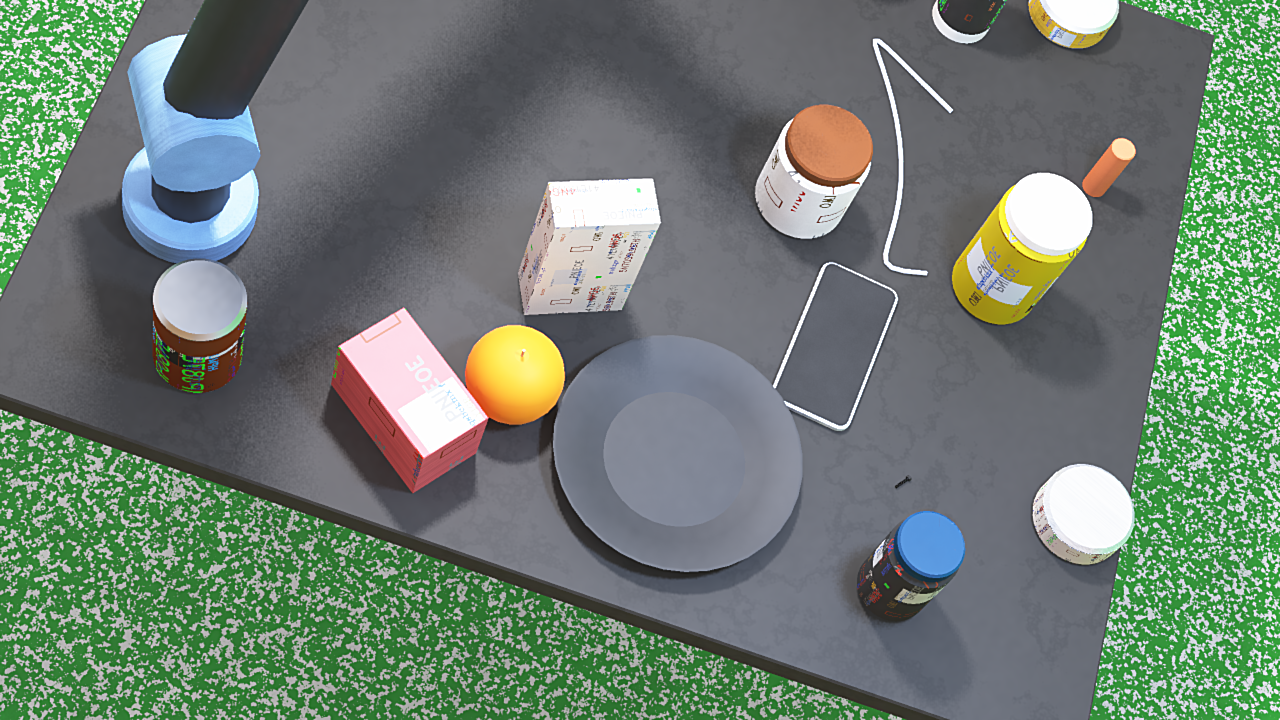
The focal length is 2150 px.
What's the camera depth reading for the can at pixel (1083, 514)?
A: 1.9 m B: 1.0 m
A
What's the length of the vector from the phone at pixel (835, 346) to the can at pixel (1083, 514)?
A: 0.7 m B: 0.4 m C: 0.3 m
C
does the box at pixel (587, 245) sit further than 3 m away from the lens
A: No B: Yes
A
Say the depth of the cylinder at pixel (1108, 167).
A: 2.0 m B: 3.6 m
A
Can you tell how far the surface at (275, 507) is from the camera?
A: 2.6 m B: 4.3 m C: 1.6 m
A
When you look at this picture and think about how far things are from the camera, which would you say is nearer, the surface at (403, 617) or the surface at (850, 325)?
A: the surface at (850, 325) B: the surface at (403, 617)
A
